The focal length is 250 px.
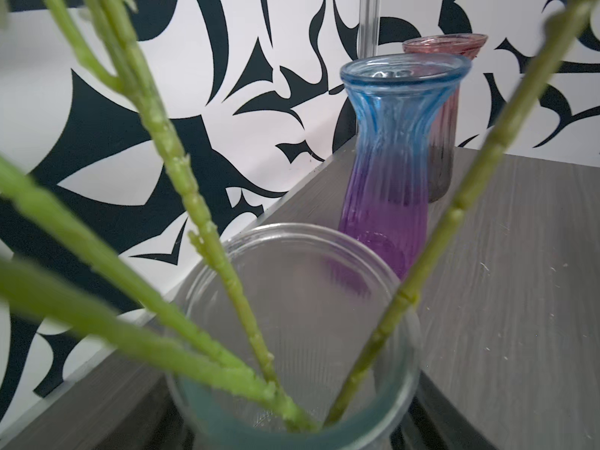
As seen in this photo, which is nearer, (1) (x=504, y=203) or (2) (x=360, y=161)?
(2) (x=360, y=161)

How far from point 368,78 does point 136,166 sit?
26.7 cm

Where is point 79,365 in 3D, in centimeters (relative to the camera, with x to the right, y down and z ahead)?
(-25.6, 15.2, 28.7)

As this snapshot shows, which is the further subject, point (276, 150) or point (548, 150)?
point (548, 150)

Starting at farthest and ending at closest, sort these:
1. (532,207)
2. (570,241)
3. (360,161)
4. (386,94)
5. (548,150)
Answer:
(548,150) → (532,207) → (570,241) → (360,161) → (386,94)

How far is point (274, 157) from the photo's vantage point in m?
0.48

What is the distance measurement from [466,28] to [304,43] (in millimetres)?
335

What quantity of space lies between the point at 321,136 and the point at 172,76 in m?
0.36

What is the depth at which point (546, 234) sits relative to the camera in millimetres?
360

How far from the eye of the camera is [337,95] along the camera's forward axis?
0.60m

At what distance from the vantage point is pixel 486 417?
21.9 centimetres

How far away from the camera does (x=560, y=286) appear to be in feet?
0.98

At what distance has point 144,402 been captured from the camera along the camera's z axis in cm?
6.5

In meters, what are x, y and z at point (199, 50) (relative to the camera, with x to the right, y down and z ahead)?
(-0.128, -0.208, 0.308)

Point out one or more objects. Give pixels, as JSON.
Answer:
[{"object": "clear vase", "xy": [290, 228]}]

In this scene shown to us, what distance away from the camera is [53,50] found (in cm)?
20.6

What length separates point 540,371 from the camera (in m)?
0.24

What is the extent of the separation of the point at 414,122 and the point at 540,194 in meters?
0.36
